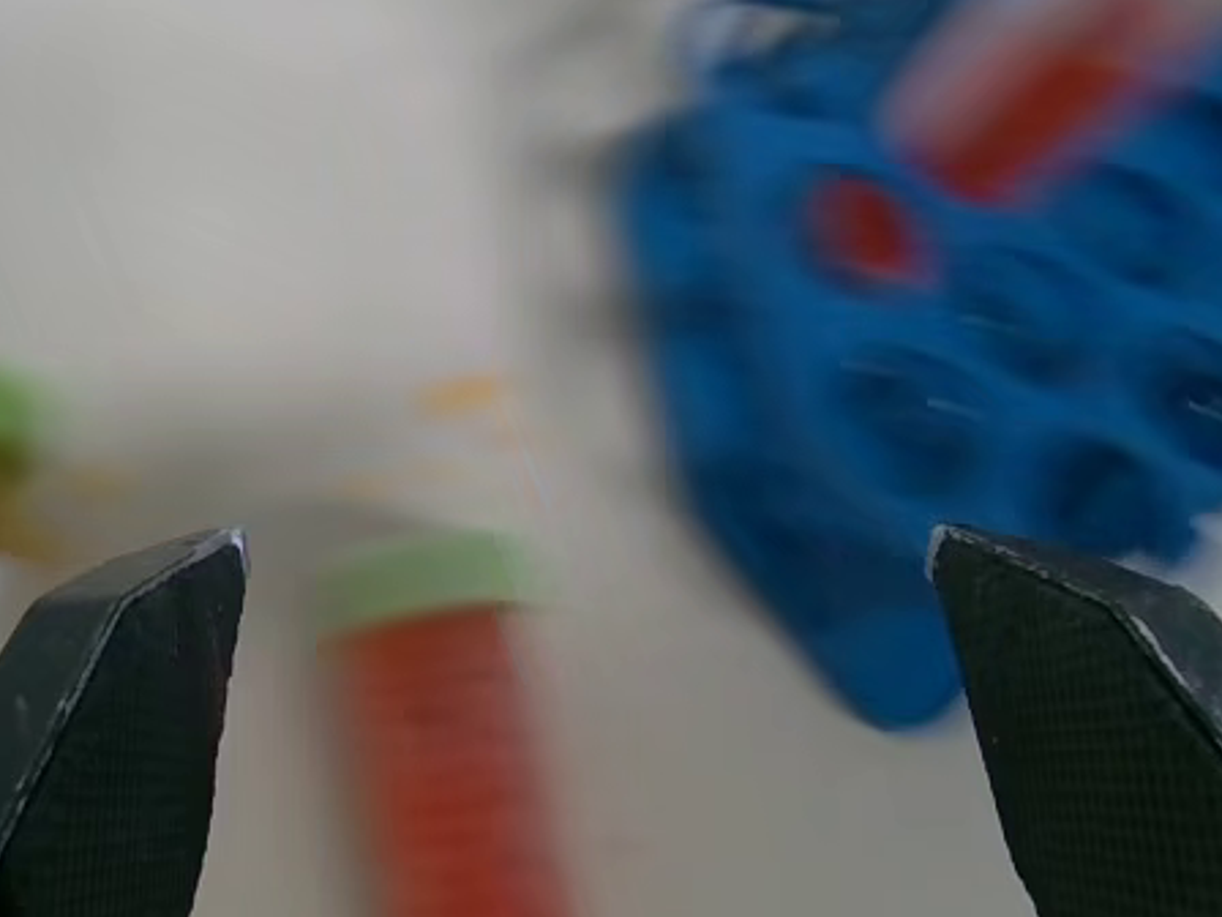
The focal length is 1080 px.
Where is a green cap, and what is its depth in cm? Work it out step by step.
Location: (440, 571)
Edges: (417, 537), (430, 612)
Apparent size = sqrt((430 - 417)**2 + (612 - 537)**2) = 76 px
True size ~ 1.2 cm
Distance from the camera = focal length * true size / apparent size = 1080 * 1.2 / 76 = 17.1 cm
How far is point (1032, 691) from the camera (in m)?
0.084
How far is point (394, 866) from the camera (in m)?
0.164
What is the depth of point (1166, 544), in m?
0.185
